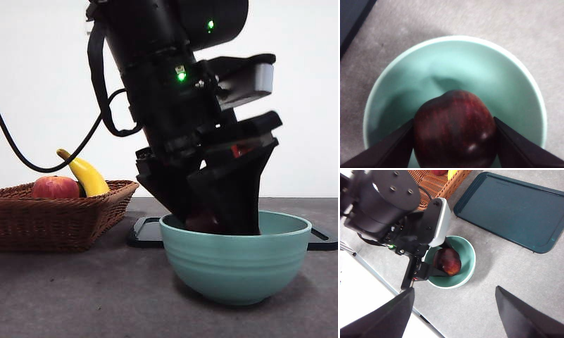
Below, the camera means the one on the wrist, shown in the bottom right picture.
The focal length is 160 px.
the dark teal tray seen at [511, 210] offset from gripper (L/R) ... 14.1 centimetres to the right
the dark teal tray seen at [511, 210] distance to camera ... 39.3 centimetres
Aim at the dark teal tray seen at [511, 210] image vertical direction ... up
